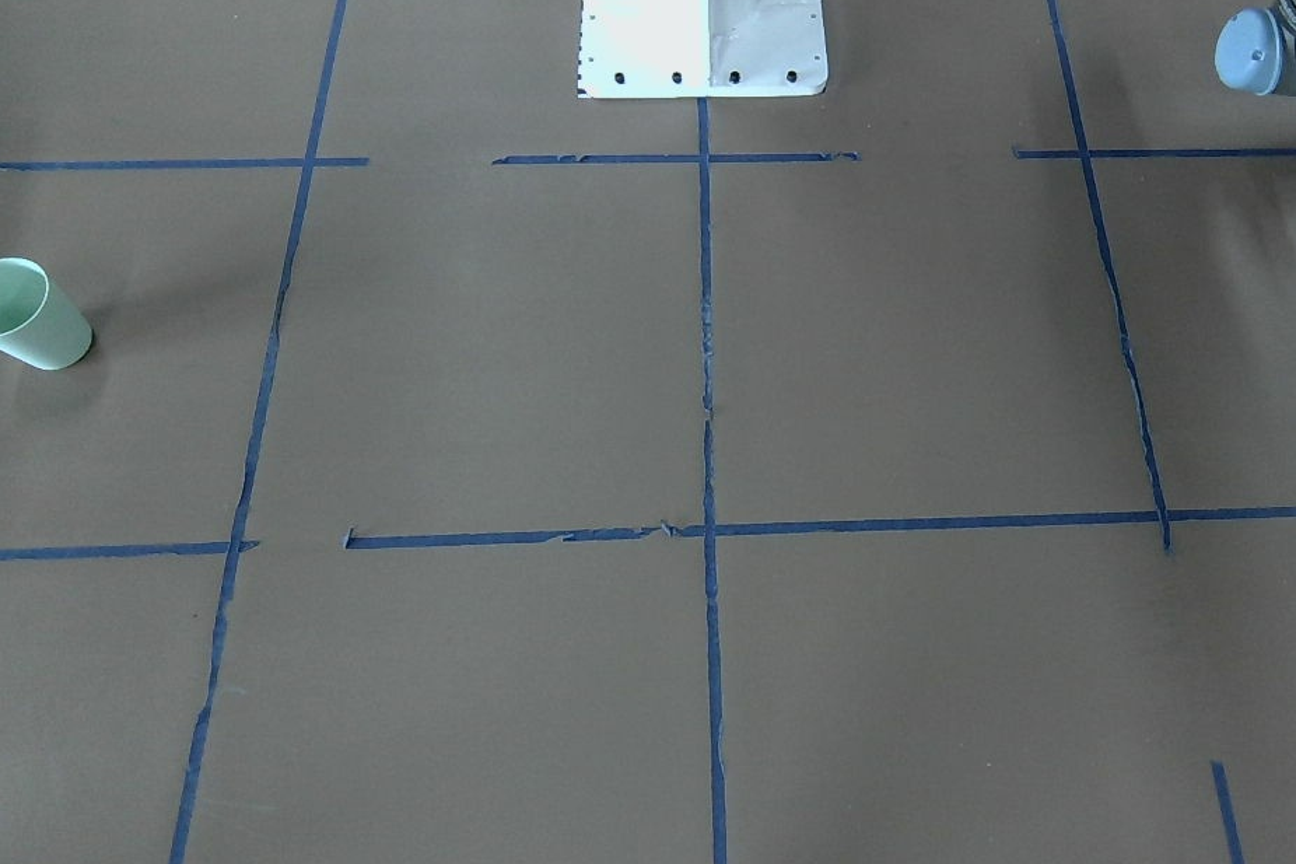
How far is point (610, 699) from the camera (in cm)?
77.6
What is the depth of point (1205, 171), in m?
1.018
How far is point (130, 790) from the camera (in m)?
0.729
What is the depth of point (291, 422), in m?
0.854
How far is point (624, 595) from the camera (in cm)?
80.8
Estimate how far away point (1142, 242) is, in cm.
98.0
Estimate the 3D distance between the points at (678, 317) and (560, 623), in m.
0.305
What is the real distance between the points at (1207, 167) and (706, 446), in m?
0.612
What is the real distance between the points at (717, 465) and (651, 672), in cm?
18.6
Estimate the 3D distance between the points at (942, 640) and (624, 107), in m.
0.630
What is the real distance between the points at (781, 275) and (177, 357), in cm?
56.2
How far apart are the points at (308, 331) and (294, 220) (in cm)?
12.9
